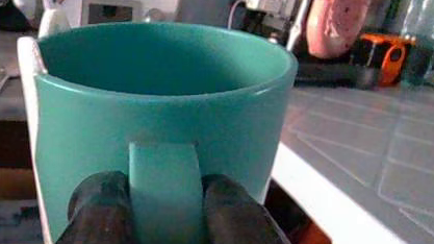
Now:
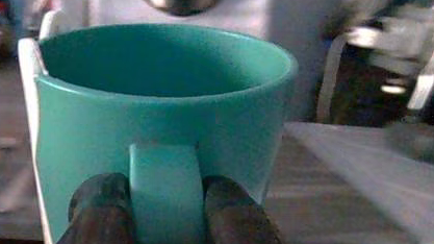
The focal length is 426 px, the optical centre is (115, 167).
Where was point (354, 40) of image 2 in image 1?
[251, 5]
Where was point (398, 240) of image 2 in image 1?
hidden
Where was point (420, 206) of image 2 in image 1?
hidden
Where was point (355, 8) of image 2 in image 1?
out of view
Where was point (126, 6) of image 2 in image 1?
out of view
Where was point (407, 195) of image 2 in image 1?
hidden
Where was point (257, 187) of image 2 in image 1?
on the gripper
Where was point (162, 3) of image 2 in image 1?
out of view
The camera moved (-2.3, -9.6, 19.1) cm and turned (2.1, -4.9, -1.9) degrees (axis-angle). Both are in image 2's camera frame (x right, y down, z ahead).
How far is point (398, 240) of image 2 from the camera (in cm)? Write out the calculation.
Same point in image 1: hidden, so can't triangulate
Estimated depth ≈ 33.3 cm
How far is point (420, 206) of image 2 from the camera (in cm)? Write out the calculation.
Same point in image 1: hidden, so can't triangulate
Estimated depth ≈ 39.3 cm
